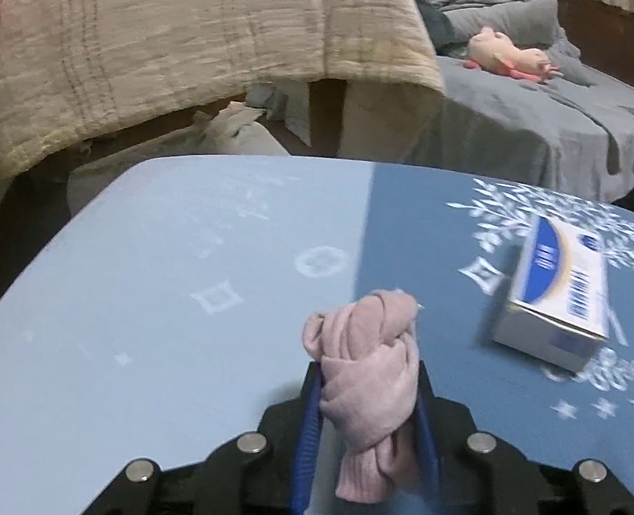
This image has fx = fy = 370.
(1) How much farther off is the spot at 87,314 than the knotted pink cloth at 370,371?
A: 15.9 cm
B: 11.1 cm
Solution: B: 11.1 cm
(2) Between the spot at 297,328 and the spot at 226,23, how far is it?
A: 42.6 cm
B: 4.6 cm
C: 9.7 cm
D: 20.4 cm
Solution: A: 42.6 cm
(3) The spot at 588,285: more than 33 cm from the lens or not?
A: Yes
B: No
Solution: B: No
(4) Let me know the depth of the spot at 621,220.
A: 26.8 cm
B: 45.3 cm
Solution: A: 26.8 cm
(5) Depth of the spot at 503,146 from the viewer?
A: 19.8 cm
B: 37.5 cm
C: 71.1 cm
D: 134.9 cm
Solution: C: 71.1 cm
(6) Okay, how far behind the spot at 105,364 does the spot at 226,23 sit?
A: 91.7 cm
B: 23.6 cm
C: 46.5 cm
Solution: B: 23.6 cm
